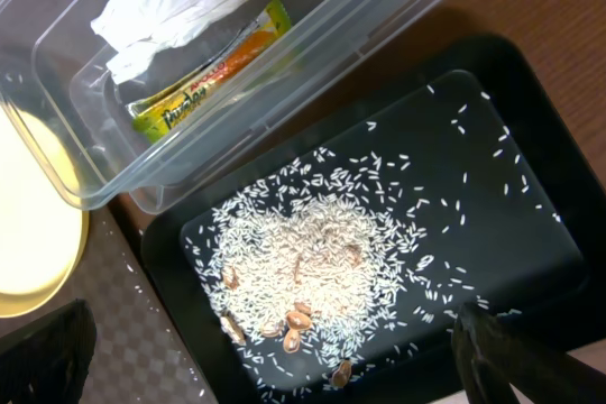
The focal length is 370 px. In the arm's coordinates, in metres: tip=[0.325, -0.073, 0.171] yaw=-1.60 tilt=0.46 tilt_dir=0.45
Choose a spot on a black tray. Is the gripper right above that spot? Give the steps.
Black tray: at (568, 295)
Where the gripper would land: (324, 242)
Error right in the picture: about 0.157 m
Error up in the picture: about -0.028 m
Picture right, in the arm's axes = (cos(yaw), sin(yaw)) = (cos(-1.60), sin(-1.60)) = (-0.029, -1.000)
Picture up, in the arm's axes = (-sin(yaw), cos(yaw)) = (1.000, -0.029)
Move = error right * picture right + error up * picture up = 0.157 * (-0.029, -1.000) + (-0.028) * (1.000, -0.029) = (-0.033, -0.156) m
New position = tip + move = (0.325, -0.073) + (-0.033, -0.156) = (0.292, -0.229) m
Distance to move = sqrt((-0.033)^2 + (-0.156)^2) = 0.159 m
Lined up (within 0.02 m)? 0.159 >= 0.02, so no
